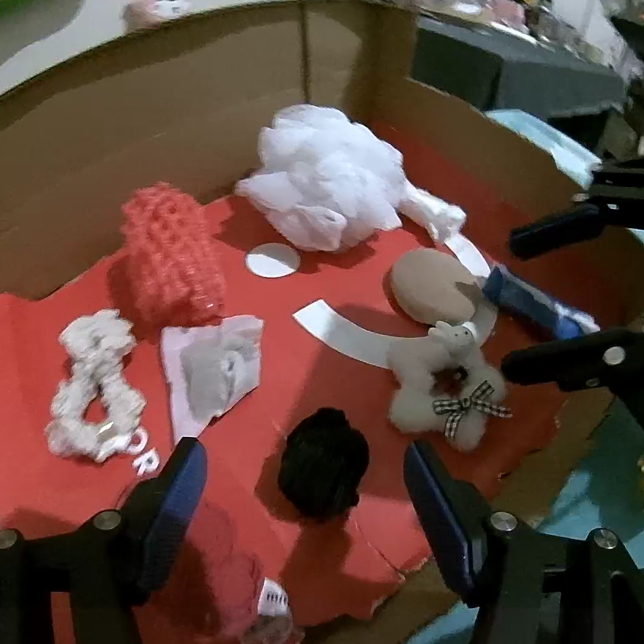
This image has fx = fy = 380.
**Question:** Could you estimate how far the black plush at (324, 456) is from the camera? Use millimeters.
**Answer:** The depth is 130 millimeters.

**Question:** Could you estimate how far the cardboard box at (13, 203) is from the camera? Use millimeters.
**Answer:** The depth is 156 millimeters.

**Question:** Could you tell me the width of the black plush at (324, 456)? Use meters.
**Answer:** Approximately 0.031 meters.

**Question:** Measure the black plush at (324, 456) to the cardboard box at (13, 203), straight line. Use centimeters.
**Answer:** It's about 21.3 centimeters.

